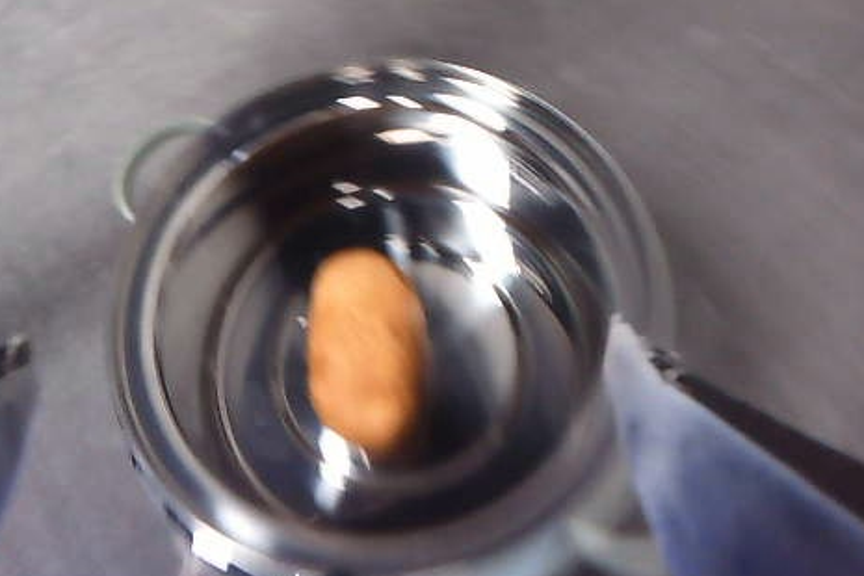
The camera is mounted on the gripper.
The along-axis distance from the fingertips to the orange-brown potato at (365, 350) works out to 21.0cm.
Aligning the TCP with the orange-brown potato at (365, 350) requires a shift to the right.
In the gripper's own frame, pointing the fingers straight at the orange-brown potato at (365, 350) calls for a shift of 1.7cm to the right and 12.6cm down.
